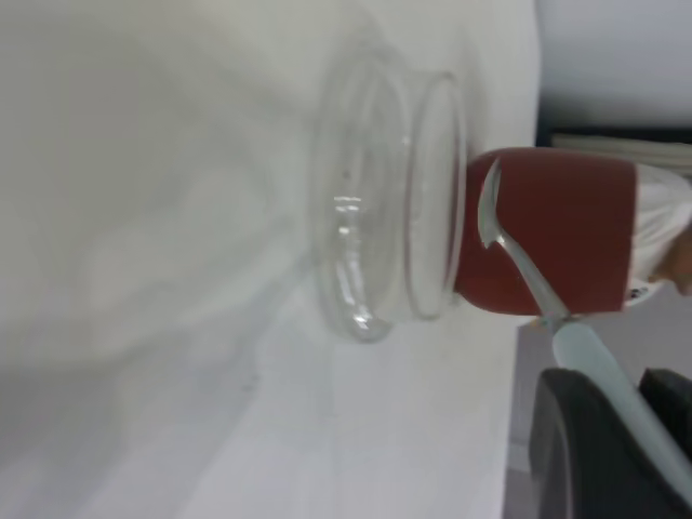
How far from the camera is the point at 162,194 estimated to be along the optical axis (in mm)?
115

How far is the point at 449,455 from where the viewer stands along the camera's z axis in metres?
0.41

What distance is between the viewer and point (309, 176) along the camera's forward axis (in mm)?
171

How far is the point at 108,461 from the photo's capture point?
0.11 metres

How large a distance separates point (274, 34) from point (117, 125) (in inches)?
2.22

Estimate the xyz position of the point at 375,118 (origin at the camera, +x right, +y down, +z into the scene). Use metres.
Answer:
(0.007, -0.048, 0.214)

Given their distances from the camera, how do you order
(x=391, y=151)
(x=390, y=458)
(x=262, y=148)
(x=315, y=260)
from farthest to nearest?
(x=390, y=458) > (x=391, y=151) > (x=315, y=260) > (x=262, y=148)

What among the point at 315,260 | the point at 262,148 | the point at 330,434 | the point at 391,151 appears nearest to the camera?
the point at 262,148

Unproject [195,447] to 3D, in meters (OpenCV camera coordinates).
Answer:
(-0.031, 0.036, 0.132)

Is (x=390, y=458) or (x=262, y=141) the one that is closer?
(x=262, y=141)

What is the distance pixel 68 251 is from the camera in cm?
9.6

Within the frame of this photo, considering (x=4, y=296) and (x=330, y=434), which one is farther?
(x=330, y=434)

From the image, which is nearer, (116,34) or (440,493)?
(116,34)

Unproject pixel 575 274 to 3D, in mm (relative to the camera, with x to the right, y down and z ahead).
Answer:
(109, 3, 326)

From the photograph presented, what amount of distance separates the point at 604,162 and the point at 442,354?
0.422ft

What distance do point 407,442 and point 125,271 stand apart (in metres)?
0.21

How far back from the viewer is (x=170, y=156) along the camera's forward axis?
11.6 centimetres

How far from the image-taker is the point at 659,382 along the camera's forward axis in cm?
11.3

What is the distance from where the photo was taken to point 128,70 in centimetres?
10.4

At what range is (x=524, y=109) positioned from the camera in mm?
685

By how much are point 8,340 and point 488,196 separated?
0.28 m

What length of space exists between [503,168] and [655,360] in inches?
47.10
